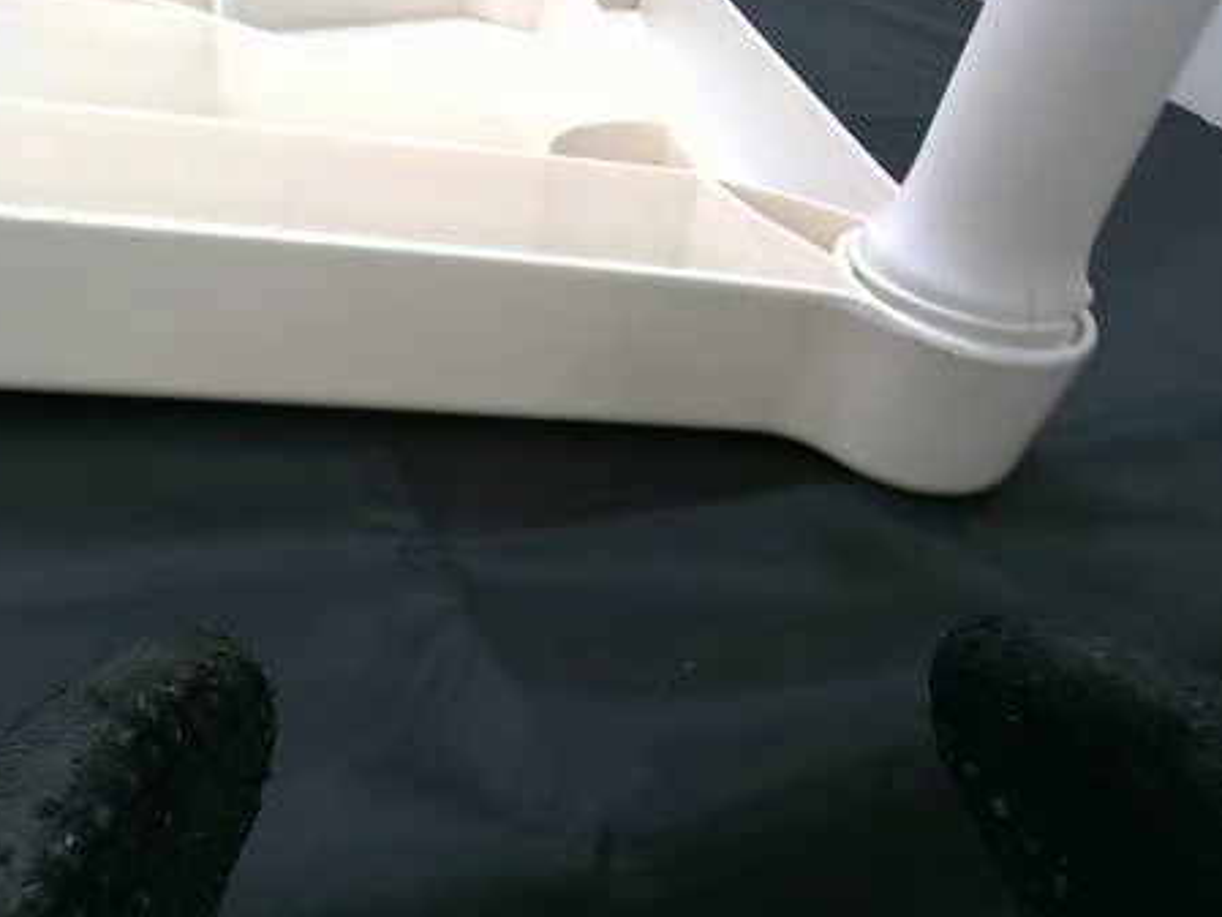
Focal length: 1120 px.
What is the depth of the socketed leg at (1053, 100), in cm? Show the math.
Actual size ≈ 3.9 cm
Edges: (961, 59), (1145, 142)
Apparent size = √((1145 − 961)² + (142 − 59)²) = 202 px
Distance = focal length × actual size ÷ apparent size = 1120 × 3.9 ÷ 202 = 21.6 cm
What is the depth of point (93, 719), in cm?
7.4
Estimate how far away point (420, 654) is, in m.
0.197
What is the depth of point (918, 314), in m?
0.235
